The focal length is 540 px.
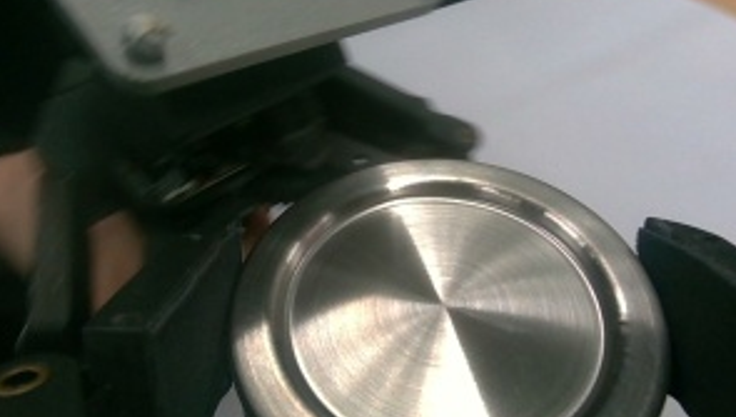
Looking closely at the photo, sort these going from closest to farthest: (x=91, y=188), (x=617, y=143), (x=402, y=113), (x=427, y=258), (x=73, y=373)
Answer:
(x=73, y=373) < (x=427, y=258) < (x=91, y=188) < (x=402, y=113) < (x=617, y=143)

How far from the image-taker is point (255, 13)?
0.273 ft

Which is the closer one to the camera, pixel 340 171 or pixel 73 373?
pixel 73 373

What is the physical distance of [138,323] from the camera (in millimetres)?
64

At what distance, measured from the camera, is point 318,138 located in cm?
13.4

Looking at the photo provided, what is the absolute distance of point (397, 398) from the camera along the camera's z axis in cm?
7.2

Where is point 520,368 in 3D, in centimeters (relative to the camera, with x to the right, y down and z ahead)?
(2.1, 2.2, 7.4)

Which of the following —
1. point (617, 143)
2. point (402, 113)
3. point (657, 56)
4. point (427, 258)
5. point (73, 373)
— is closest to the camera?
point (73, 373)

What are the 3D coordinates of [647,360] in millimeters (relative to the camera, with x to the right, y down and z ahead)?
(40, 22, 75)

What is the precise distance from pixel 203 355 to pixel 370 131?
9.1 centimetres

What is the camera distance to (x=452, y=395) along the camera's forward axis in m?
0.072

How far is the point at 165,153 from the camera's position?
118 mm

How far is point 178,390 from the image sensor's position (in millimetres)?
69

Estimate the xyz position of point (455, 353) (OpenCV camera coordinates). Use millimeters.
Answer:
(12, 20, 75)

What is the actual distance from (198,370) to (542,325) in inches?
1.94

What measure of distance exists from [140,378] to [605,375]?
6.1cm

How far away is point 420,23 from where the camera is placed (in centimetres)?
47.8

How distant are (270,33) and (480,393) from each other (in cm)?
6.1

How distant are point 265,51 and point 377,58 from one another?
374 mm

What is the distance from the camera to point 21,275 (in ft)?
0.623

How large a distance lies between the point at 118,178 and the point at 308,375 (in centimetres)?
7.1
